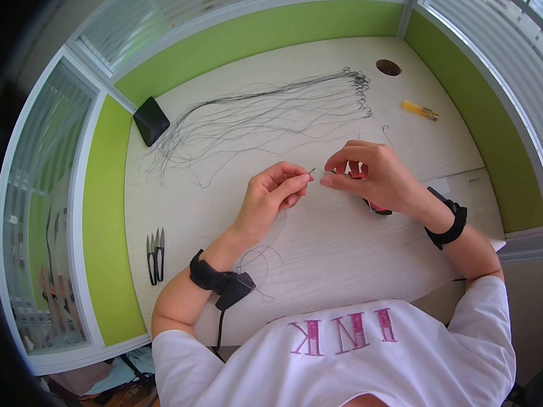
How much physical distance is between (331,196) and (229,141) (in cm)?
21.2

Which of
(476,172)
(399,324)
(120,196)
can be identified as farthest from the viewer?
(120,196)

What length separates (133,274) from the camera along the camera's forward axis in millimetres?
368

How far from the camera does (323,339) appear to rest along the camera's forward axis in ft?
0.68

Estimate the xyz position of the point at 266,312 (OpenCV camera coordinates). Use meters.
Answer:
(-0.013, 0.172, 0.300)

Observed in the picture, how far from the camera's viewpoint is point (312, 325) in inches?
8.81

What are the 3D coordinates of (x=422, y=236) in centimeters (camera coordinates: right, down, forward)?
(23.7, 5.4, 26.6)

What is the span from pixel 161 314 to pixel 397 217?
1.351 ft

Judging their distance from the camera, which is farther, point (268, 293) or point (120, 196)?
point (120, 196)

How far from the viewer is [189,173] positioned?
15.06 inches

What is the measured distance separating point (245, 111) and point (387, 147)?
0.28 meters

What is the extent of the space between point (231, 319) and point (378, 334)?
22.9 cm

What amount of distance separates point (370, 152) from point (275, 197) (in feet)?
0.40

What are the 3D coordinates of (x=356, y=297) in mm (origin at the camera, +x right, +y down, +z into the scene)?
(125, 146, 277)

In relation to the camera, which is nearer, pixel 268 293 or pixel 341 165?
pixel 341 165

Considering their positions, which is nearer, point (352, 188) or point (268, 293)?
point (352, 188)

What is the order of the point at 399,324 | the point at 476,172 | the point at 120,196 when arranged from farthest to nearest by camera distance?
the point at 120,196 > the point at 476,172 > the point at 399,324

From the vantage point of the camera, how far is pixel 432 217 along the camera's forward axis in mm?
180

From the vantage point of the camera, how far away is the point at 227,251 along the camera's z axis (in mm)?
271

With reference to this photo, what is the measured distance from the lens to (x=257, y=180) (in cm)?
26.7

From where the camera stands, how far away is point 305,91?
368 millimetres

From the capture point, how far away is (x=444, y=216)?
0.18m

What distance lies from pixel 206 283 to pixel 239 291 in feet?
0.16
